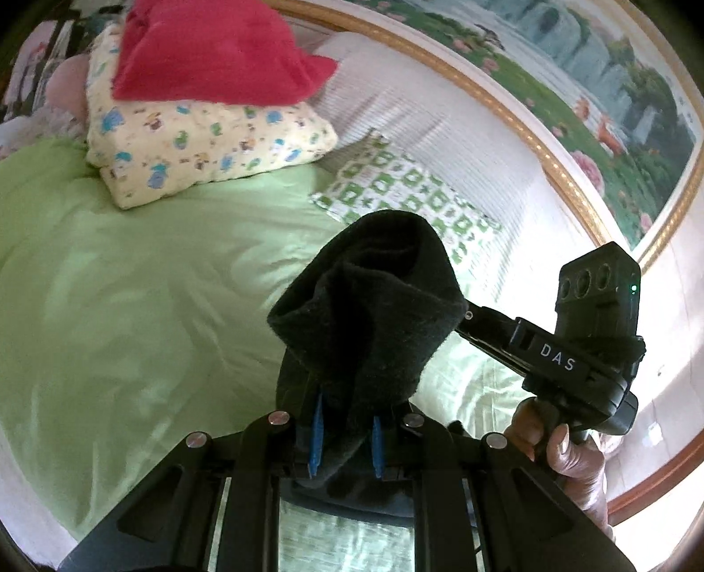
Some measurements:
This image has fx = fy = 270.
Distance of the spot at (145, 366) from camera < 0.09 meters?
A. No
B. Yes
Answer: A
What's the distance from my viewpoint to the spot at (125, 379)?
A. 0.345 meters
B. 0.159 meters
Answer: B
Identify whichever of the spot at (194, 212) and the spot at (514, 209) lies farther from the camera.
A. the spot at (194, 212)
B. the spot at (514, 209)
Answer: B
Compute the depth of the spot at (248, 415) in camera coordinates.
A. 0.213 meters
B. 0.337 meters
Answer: A
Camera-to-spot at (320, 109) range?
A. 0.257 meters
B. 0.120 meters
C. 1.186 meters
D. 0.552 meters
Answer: D
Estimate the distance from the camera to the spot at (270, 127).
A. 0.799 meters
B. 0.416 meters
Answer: B
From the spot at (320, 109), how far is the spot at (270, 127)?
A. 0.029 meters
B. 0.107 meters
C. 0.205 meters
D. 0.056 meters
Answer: C
